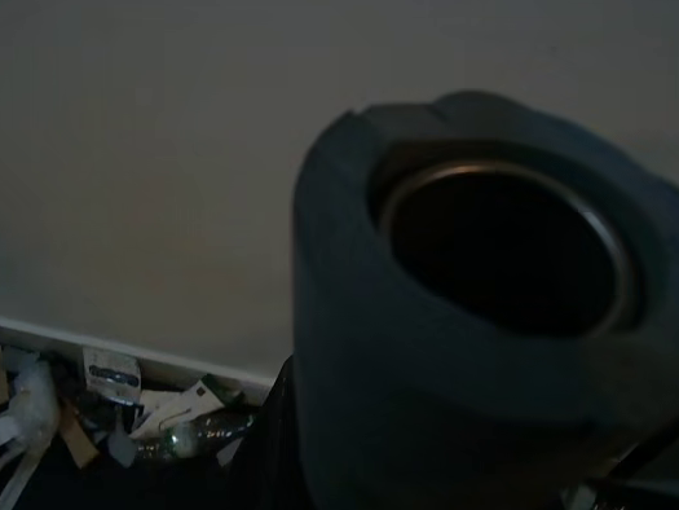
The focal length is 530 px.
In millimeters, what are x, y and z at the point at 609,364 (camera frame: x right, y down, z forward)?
(26, 11, 51)

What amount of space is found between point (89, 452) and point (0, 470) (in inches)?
4.06

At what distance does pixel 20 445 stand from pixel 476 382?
660mm

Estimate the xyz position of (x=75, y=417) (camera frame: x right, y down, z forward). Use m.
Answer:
(-0.297, 0.183, 0.582)

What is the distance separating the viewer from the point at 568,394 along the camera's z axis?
0.161 feet

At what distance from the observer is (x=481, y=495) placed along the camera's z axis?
0.179ft

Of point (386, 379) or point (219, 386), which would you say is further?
point (219, 386)

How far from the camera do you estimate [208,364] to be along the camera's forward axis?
1.806ft

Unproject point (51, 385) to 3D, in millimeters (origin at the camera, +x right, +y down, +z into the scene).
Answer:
(-329, 148, 591)

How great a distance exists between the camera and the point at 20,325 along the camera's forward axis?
1.952 ft

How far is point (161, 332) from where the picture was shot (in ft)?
1.695

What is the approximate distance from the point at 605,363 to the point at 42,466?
2.167 ft

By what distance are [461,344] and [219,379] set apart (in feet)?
1.780

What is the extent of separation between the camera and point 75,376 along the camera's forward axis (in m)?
0.611

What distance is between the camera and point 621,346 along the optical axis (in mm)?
53

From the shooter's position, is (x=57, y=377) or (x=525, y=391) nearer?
(x=525, y=391)

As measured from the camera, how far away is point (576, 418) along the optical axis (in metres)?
0.048

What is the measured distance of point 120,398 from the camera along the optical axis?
58.8 cm

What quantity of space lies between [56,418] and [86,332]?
0.106 metres
